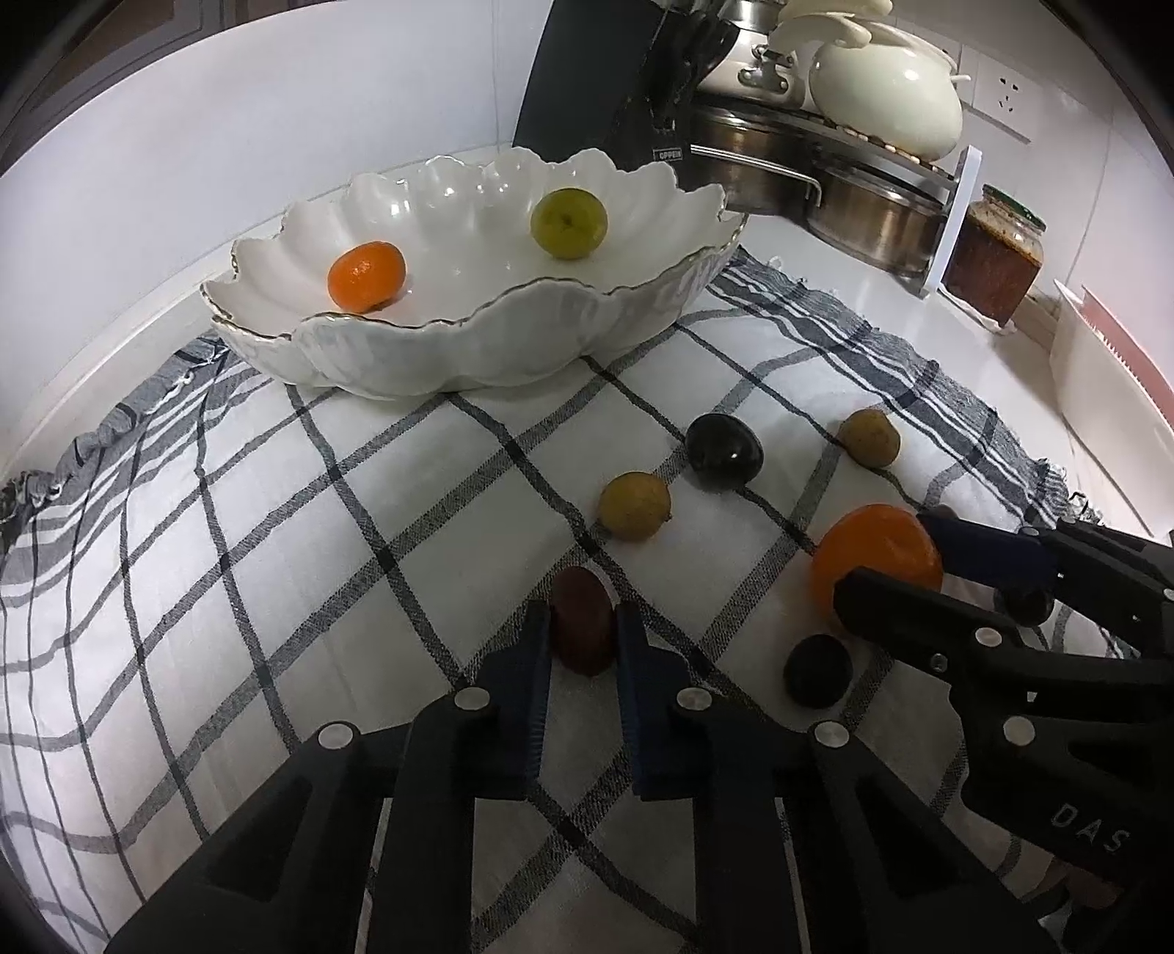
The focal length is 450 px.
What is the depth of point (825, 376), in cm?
21.0
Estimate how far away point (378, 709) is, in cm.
11.2
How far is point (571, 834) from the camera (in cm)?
9.4
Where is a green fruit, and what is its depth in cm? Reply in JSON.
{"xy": [569, 222], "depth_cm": 23.5}
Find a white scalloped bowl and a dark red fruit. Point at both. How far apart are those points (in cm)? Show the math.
White scalloped bowl: at (513, 316), depth ≈ 12.1 cm
Dark red fruit: at (583, 621), depth ≈ 11.7 cm
Offset across the image ≈ 8.7 cm
Depth offset = 12.1 − 11.7 = 0.4 cm
Straight-line distance = √(offset across the image² + depth offset²) = √(8.7² + 0.4²) = 8.7 cm
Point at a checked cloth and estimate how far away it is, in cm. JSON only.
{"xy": [293, 551], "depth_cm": 14.2}
